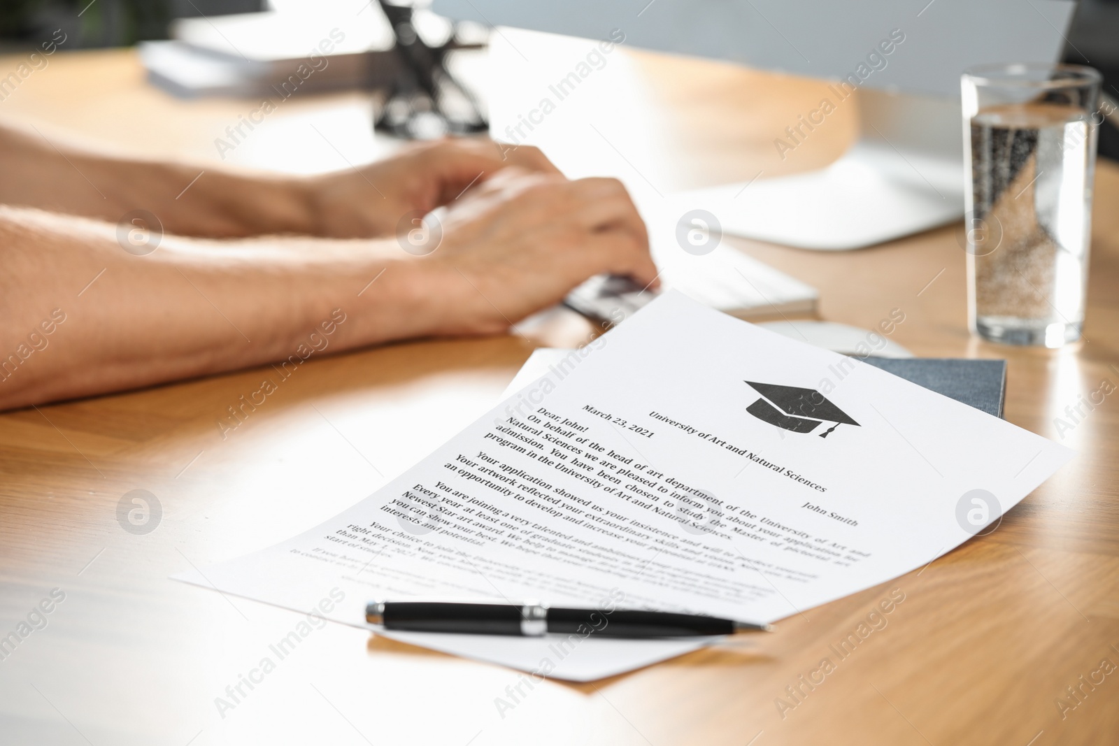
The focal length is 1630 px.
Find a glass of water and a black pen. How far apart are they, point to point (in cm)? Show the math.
Glass of water: pixel (1029, 198), depth ≈ 78.6 cm
Black pen: pixel (543, 621), depth ≈ 55.0 cm
Gap in the image plane ≈ 28.7 cm
Depth gap = 78.6 - 55.0 = 23.6 cm
Total distance = √(gap in the image plane² + depth gap²) = √(28.7² + 23.6²) = 37.2 cm
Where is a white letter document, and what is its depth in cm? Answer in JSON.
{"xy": [667, 494], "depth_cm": 61.5}
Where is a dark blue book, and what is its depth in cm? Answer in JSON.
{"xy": [954, 378], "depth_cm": 70.4}
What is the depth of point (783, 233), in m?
1.00
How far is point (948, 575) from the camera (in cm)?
58.4
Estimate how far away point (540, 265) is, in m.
0.85
